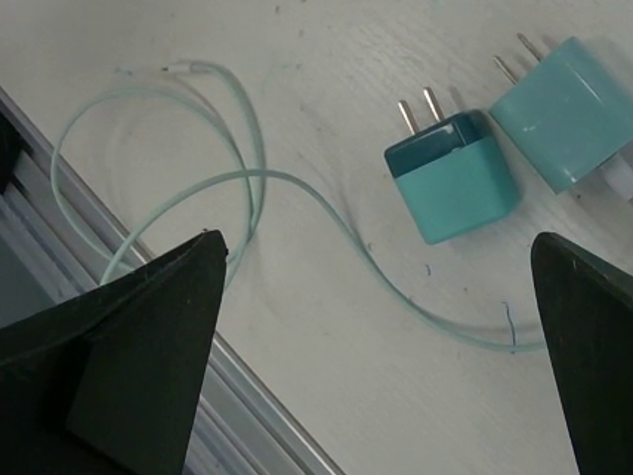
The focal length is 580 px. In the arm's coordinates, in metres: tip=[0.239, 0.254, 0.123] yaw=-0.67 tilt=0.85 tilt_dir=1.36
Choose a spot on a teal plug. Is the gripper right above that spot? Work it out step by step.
Teal plug: at (451, 175)
Where the gripper would land: (482, 195)
Gap right in the picture: about -0.013 m
Gap up in the picture: about 0.008 m
Picture right, in the arm's axes = (cos(yaw), sin(yaw)) = (cos(-0.67), sin(-0.67)) = (0.784, -0.621)
Picture up, in the arm's axes = (-sin(yaw), cos(yaw)) = (0.621, 0.784)
Move = gap right * picture right + gap up * picture up = -0.013 * (0.784, -0.621) + 0.008 * (0.621, 0.784) = (-0.005, 0.014) m
Target = tip + move = (0.239, 0.254) + (-0.005, 0.014) = (0.234, 0.268) m
Distance to move = sqrt((-0.005)^2 + 0.014^2) = 0.015 m
Lined up (within 0.02 m)? 0.015 < 0.02, so yes
